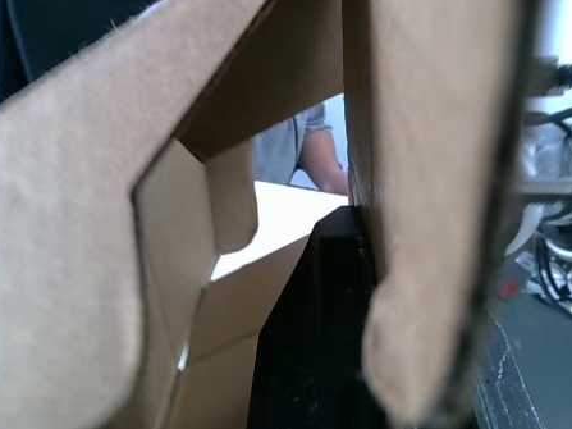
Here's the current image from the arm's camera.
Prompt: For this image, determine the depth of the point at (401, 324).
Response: ~61 mm.

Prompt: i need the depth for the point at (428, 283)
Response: ~59 mm.

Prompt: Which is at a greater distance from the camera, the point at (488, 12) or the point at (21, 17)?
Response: The point at (21, 17).

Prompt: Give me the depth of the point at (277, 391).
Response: ~66 mm.

